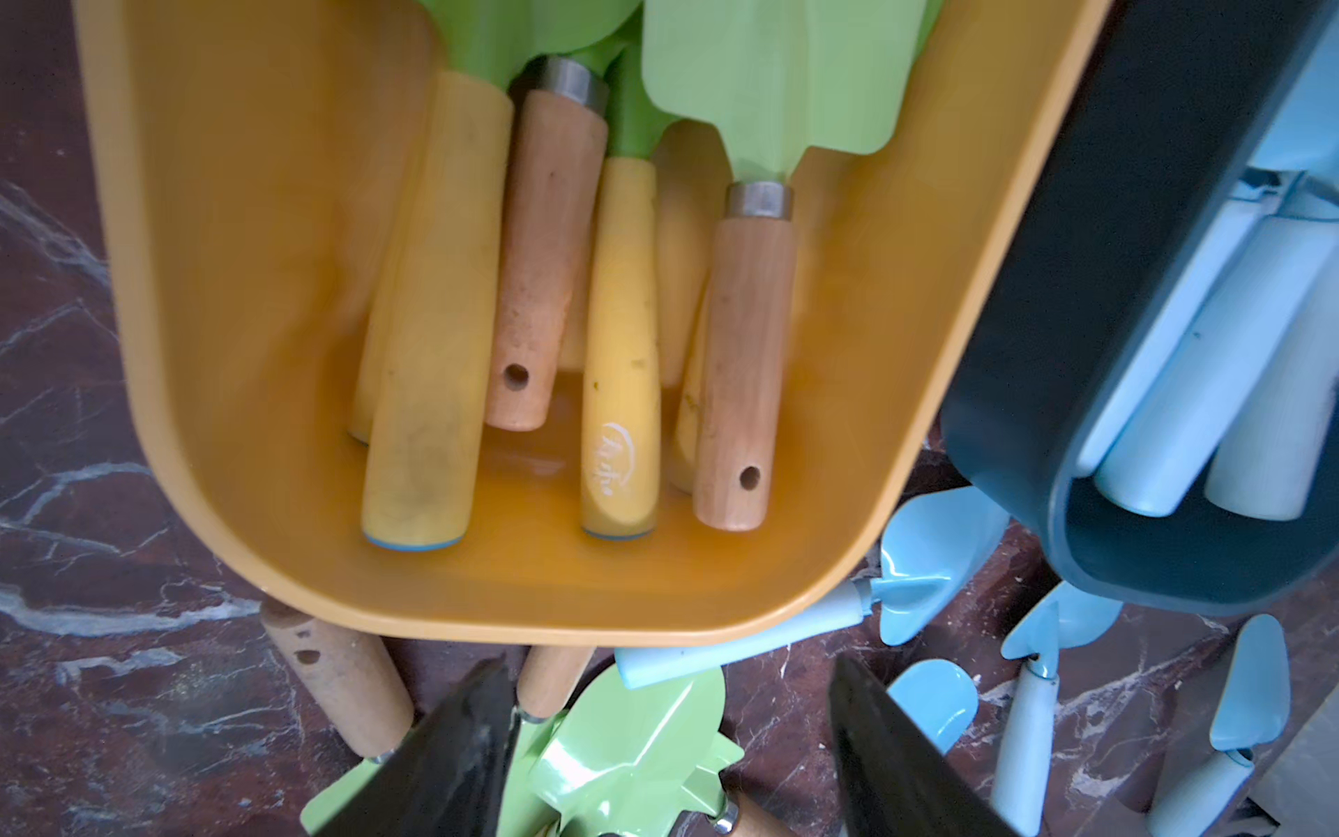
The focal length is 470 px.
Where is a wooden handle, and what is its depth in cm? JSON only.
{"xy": [755, 242], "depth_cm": 12.2}
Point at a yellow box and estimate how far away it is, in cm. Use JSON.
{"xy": [253, 102], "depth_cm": 8.9}
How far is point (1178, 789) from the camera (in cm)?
38.3
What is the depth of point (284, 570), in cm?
9.8
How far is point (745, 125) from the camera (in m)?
0.12
